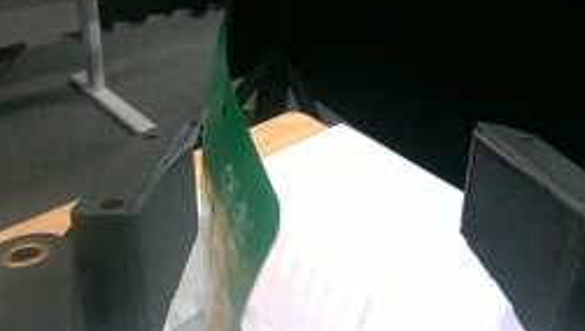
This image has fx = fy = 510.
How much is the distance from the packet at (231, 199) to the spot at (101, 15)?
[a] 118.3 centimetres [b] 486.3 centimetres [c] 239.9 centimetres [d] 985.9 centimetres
[c] 239.9 centimetres
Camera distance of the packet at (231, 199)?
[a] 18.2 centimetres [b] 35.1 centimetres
[a] 18.2 centimetres
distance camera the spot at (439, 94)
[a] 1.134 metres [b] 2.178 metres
[a] 1.134 metres
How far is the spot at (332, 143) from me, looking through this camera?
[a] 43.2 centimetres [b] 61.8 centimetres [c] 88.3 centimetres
[b] 61.8 centimetres
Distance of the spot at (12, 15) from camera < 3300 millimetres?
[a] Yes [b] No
[a] Yes
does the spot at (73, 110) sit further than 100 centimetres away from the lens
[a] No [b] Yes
[b] Yes
